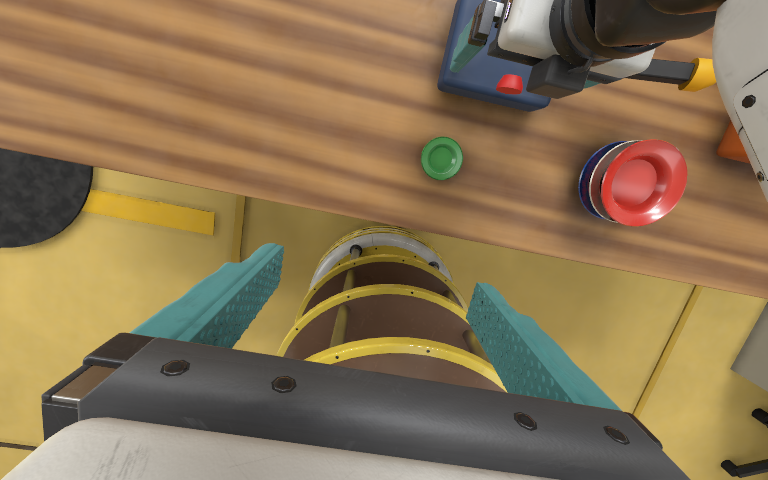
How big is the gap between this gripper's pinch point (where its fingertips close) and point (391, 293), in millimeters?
552

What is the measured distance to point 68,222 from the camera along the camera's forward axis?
1.306 m

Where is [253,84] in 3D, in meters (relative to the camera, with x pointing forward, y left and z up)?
(0.426, 0.175, 0.208)

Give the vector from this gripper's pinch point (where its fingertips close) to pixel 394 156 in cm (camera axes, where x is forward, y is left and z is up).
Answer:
(27.2, -1.8, 14.4)

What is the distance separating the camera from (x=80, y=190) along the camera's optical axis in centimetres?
127.7

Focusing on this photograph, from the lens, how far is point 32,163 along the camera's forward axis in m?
1.247

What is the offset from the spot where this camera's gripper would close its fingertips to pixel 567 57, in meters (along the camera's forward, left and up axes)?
(0.043, -0.134, 0.155)

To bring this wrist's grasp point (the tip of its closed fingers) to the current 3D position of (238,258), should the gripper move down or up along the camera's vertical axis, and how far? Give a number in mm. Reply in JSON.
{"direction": "down", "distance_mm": 55}

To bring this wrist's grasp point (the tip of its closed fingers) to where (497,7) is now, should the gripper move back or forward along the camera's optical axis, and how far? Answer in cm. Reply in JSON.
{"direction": "forward", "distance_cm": 7.2}

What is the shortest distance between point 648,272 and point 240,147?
658mm

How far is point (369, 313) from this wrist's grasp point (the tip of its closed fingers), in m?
0.573

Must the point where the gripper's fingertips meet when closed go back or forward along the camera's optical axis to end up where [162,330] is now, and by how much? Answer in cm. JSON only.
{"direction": "back", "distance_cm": 9.8}

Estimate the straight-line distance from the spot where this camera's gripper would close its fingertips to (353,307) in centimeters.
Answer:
56.8

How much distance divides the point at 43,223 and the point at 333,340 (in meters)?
1.504

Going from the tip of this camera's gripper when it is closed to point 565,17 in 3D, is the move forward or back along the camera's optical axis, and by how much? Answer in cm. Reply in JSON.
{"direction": "forward", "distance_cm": 2.4}

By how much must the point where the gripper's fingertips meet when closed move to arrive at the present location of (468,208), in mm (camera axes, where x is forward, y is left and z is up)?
(295, -130, 72)

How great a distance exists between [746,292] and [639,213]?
310mm

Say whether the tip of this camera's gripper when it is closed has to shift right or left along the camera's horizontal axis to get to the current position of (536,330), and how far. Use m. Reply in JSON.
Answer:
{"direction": "right", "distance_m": 0.068}

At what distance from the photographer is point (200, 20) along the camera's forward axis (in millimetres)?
406

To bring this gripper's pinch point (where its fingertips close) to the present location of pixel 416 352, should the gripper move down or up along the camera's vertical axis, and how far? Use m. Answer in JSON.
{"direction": "down", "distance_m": 0.156}
